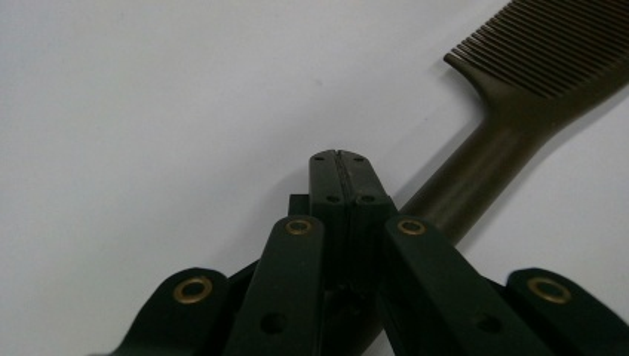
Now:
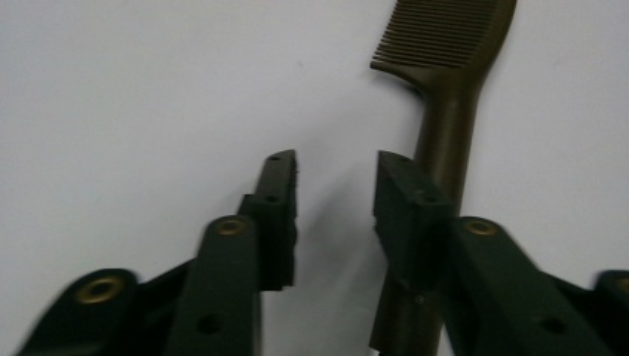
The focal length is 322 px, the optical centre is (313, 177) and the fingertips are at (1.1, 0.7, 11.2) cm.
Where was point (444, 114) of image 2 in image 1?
[491, 140]
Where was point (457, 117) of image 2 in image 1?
[507, 153]
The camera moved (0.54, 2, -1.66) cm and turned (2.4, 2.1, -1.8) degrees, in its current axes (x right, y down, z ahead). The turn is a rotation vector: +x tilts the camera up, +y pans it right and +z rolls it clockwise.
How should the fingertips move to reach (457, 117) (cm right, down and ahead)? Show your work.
Same point in image 1: (507, 153)
Lens distortion: small
Without the rotation = (507, 153) rotated by (-2.4, -2.1, 1.8) degrees = (491, 173)
Disparity in y = 173 - 117 = 56 px
Pixels from centre = 173 - 177 = -4 px
Depth = (focal length · move down - pixels from centre · move ahead) / disparity = (322 · 2 - (-4) · (-1.66)) / 56 = (644 - 6.64) / 56 = 637.36 / 56 = 11.4 cm
Right of the camera = (x - centre x) · depth / focal length = (457 - 313) · 11.4 / 322 = 5.1 cm
Down from the camera = (y - centre y) · depth / focal length = (117 - 177) · 11.4 / 322 = -2.1 cm
Offset = (right, down, depth) - fingertips = (5.1, -2.1, 11.4) - (1.1, 0.7, 11.2) = (4.0, -2.8, 0.2) cm
Between the fingers? no
